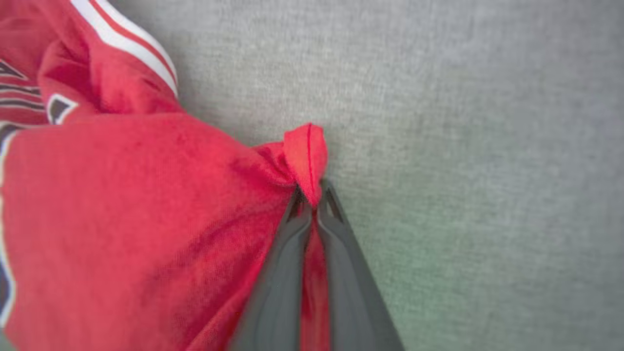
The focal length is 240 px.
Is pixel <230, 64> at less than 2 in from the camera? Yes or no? No.
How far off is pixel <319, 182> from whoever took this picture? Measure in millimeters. 93 mm.
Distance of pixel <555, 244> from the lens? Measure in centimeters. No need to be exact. 9 cm.
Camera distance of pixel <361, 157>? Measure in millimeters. 101 mm.
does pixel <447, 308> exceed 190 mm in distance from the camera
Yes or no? No.
